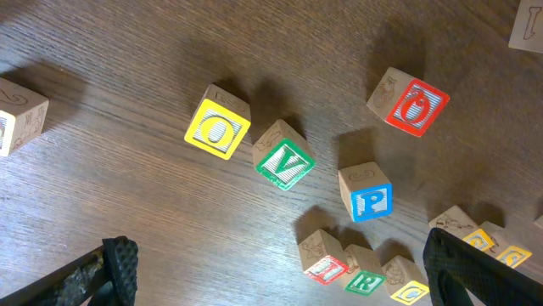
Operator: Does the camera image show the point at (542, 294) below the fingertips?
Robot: Yes.
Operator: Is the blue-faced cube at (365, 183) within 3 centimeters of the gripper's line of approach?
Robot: No.
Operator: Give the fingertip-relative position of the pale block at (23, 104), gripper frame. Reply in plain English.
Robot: 14.3 centimeters left, 2.8 centimeters up and 8.3 centimeters forward to get there.
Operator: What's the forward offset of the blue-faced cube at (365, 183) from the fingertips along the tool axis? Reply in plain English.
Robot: Roughly 9.9 centimeters ahead of the tips.
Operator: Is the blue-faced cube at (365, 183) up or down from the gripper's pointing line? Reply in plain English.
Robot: For pointing at the blue-faced cube at (365, 183), the required vertical shift in the gripper's own frame is down.
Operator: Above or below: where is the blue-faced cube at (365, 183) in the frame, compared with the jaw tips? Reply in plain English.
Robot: The blue-faced cube at (365, 183) appears above the jaw tips in the frame.
